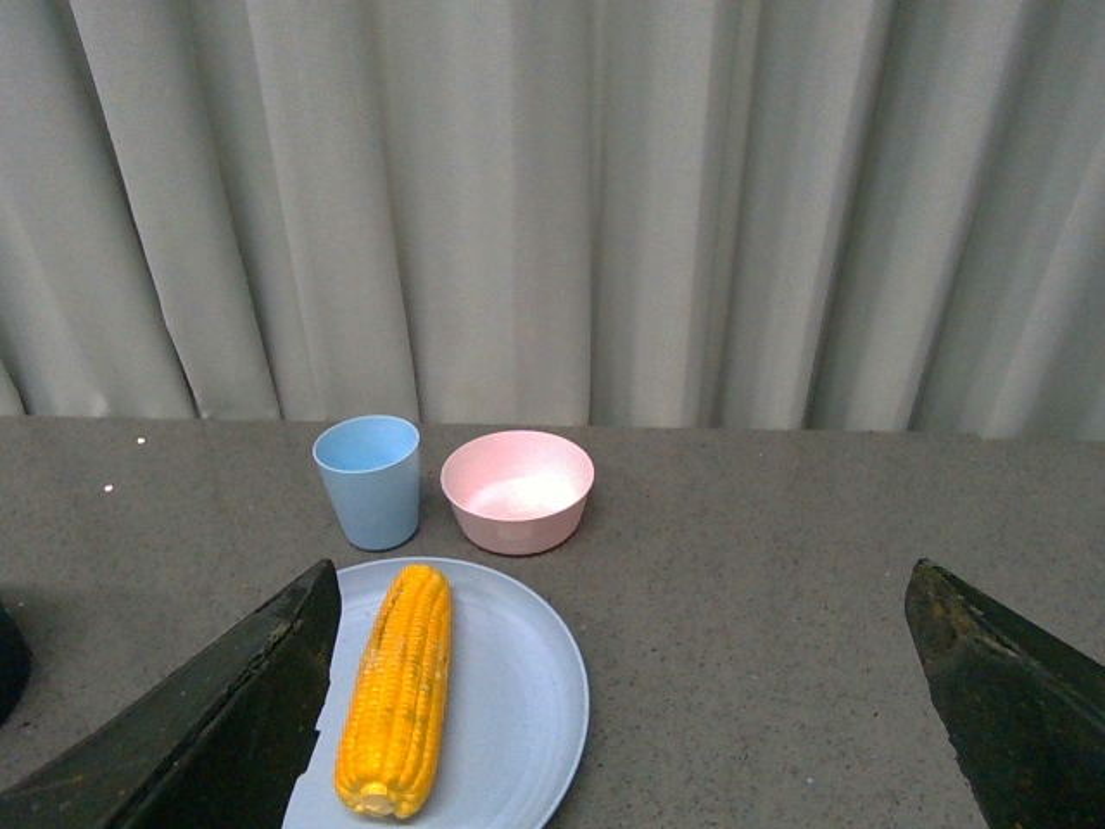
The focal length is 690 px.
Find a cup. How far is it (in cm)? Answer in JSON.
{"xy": [370, 441], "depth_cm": 54.0}
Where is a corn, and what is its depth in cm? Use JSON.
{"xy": [389, 750], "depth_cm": 32.6}
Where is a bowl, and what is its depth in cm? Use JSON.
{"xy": [515, 487], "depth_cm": 58.6}
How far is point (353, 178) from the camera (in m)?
0.56
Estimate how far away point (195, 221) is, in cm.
58.1
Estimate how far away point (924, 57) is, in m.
0.53
